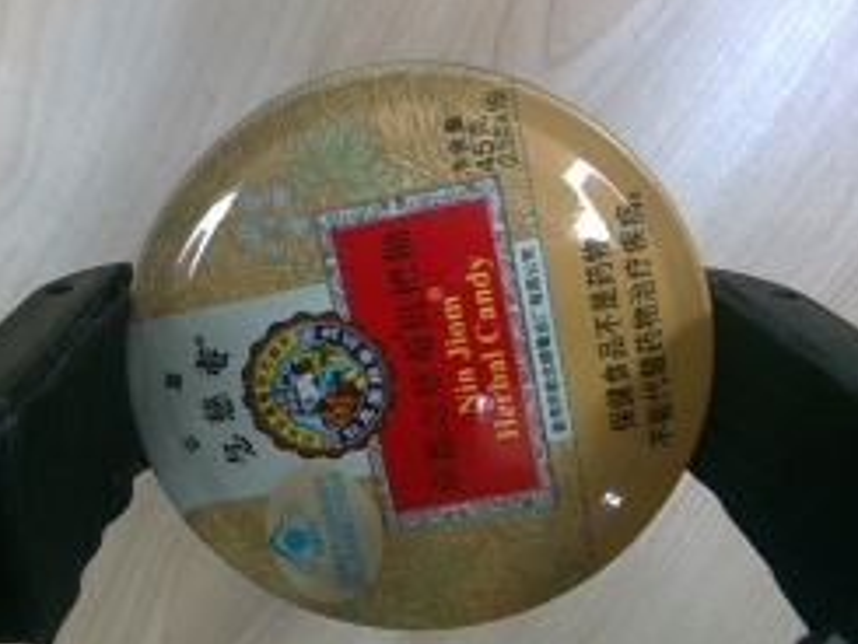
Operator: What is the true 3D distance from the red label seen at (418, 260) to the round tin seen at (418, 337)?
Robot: About 0.9cm
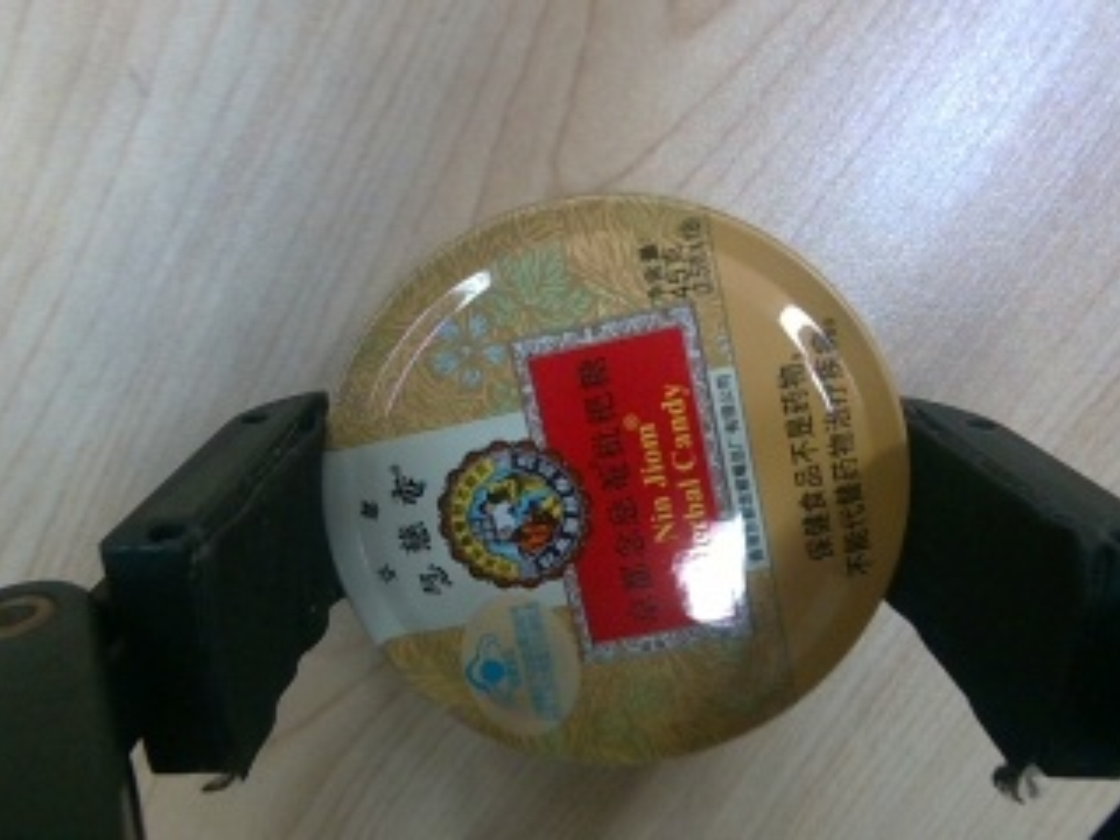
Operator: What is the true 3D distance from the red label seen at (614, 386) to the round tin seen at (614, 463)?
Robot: About 0.8cm
